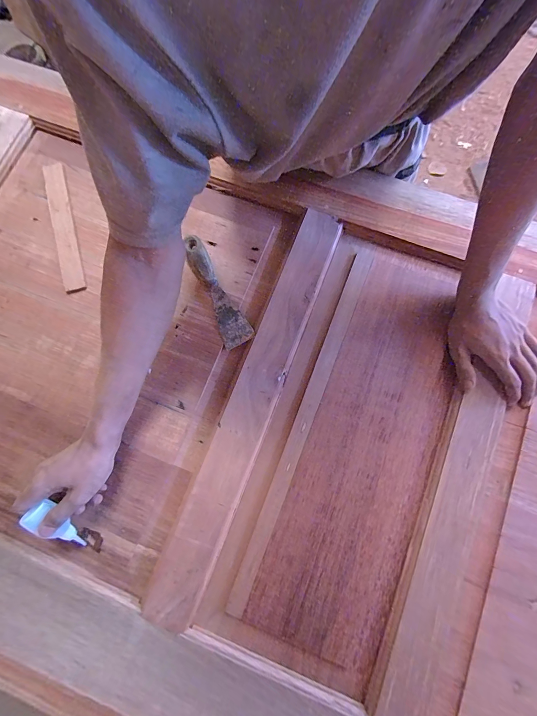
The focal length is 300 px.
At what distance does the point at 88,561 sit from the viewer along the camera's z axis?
1.329ft

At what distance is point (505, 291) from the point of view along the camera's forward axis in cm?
45.7

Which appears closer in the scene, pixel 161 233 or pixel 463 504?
pixel 161 233

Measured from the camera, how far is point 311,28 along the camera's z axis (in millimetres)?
210

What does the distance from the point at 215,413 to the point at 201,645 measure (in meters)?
0.29

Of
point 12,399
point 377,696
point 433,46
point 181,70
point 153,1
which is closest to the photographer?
point 153,1

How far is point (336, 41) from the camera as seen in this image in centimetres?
21.4

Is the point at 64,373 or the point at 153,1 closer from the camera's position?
the point at 153,1

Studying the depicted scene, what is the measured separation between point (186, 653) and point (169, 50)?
1.962ft

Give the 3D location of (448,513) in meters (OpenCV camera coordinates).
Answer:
(0.236, 0.204, 0.401)

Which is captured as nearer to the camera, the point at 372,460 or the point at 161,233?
the point at 161,233

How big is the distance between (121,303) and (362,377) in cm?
33.0

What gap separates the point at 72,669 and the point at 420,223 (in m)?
0.76

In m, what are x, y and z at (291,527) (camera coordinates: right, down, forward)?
(0.031, 0.226, 0.406)

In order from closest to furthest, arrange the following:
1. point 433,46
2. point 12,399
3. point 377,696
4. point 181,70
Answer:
1. point 181,70
2. point 433,46
3. point 377,696
4. point 12,399

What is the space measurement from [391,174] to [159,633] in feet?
2.43

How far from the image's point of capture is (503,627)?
379 millimetres

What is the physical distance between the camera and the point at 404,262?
1.571 feet

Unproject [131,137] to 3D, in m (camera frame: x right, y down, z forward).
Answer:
(-0.104, -0.168, 0.232)

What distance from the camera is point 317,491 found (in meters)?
0.41

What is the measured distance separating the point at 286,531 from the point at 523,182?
19.47 inches

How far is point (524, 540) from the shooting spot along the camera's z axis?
395 mm

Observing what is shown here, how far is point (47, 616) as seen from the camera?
379 millimetres
